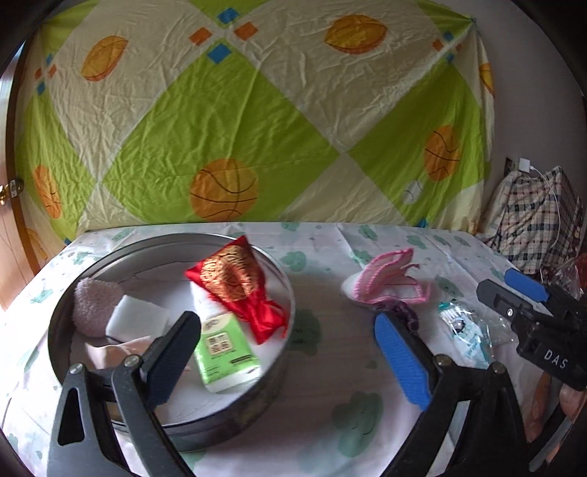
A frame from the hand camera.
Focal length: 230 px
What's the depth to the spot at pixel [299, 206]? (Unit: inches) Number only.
19.5
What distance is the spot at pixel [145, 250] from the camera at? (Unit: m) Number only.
0.278
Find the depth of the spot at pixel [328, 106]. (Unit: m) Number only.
0.366
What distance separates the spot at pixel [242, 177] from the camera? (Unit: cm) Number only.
42.6
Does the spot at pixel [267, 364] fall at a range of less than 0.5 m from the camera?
Yep
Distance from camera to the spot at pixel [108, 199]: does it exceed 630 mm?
Nope
